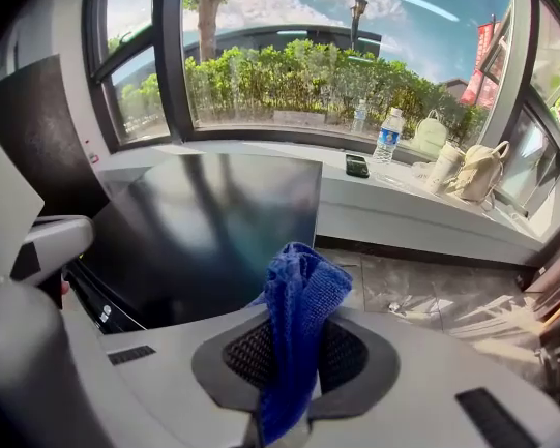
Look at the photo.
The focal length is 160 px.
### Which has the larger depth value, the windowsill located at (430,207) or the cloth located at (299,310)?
The windowsill

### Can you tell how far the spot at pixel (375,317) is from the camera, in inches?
Approximately 2.6 inches

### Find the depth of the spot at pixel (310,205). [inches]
Approximately 8.5 inches

